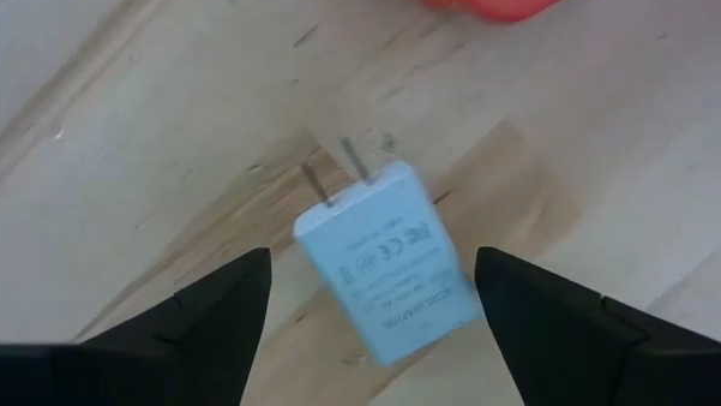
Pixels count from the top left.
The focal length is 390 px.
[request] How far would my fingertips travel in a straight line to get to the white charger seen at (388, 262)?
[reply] 0.6 centimetres.
